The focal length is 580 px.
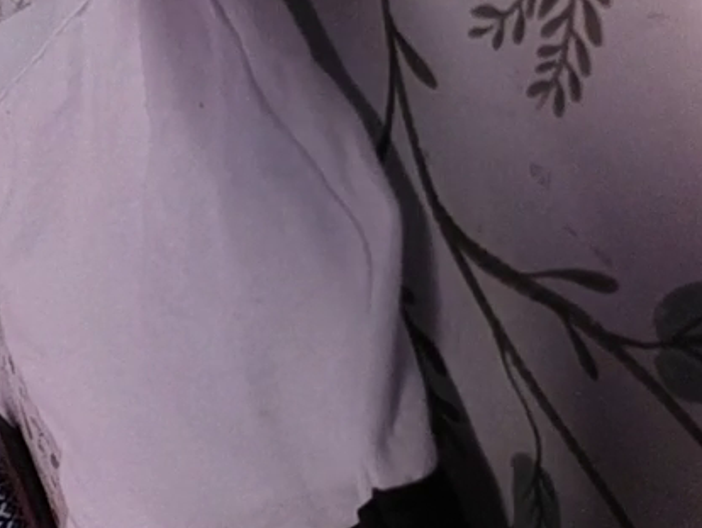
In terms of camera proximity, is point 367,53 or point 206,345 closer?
point 367,53

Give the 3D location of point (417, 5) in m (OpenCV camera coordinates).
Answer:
(0.009, -0.037, 0.077)

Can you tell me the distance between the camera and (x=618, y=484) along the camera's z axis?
0.218ft

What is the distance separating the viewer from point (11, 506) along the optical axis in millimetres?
400

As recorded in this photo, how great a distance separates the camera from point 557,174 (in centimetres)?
6.7

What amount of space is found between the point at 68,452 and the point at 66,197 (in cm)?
9.6

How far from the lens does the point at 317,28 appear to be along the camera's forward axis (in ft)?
0.303

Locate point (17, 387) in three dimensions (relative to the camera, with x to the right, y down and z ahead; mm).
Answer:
(-254, 92, 384)

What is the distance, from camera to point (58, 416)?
18.4 cm

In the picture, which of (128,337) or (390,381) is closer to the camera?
(390,381)

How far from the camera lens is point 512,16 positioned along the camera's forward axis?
0.219 ft

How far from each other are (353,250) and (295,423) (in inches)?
1.46

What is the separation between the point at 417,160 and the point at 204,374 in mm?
71

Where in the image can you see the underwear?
[187, 260]

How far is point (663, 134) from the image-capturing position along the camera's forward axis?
0.056 metres

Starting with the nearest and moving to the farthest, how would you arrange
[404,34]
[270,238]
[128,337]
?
[404,34], [270,238], [128,337]

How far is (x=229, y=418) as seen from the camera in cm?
12.0

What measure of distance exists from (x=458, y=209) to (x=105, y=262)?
0.349 ft
